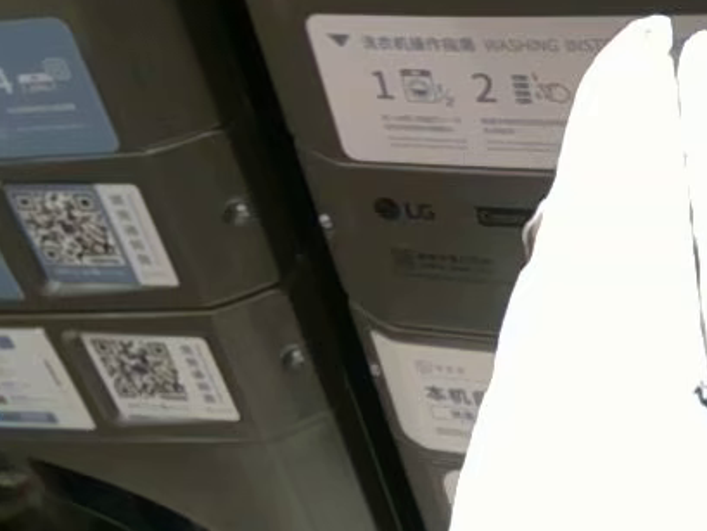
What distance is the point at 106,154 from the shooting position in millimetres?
738

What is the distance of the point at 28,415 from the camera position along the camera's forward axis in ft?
3.093

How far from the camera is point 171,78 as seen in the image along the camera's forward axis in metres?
0.703

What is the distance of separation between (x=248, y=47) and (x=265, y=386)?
0.849 feet

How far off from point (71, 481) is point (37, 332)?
21.3 cm

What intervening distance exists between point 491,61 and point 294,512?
19.46 inches

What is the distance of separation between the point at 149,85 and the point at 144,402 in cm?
28.5

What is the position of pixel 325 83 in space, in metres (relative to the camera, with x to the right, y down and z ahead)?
(-0.014, -0.101, 0.633)

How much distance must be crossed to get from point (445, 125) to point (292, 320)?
0.255 m

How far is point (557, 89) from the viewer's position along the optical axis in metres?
0.571

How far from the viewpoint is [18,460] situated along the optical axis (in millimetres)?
1028

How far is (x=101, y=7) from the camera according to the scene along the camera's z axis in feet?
2.189

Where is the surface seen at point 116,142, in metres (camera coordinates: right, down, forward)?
(-0.141, -0.077, 0.729)

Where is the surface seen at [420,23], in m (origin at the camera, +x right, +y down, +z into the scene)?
(0.035, -0.125, 0.580)

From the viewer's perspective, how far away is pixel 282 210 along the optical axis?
78.5 cm

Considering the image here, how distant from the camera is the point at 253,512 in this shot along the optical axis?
38.08 inches

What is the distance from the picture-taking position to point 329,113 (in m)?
0.647

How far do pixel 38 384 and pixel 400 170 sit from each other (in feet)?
1.276
